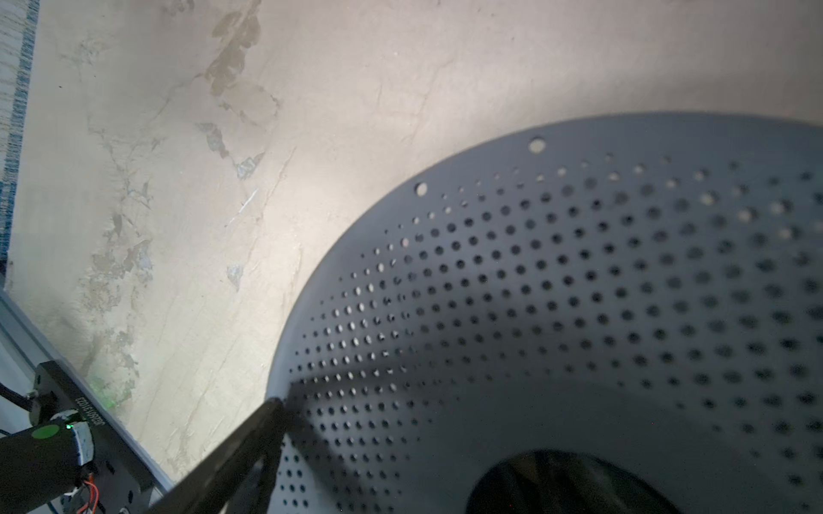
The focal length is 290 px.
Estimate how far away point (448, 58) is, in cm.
14.3
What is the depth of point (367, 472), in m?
0.080
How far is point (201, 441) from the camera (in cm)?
21.8
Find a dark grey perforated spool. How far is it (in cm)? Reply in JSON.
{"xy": [581, 302], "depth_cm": 6.2}
